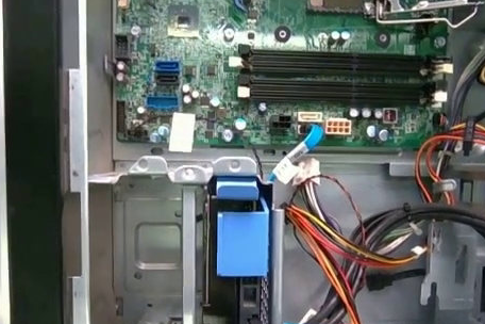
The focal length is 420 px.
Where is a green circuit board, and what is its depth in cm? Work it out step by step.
Location: (189, 23)
Opposite edges: (117, 37), (446, 37)
Span in pixels = 446 − 117 = 329 px
Actual span ≈ 23.8 cm
Distance from the camera = focal length × actual span ÷ span in pixels = 420 × 23.8 ÷ 329 = 30.4 cm
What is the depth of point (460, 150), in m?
0.30
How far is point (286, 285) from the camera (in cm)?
33.2
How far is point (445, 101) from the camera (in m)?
0.29
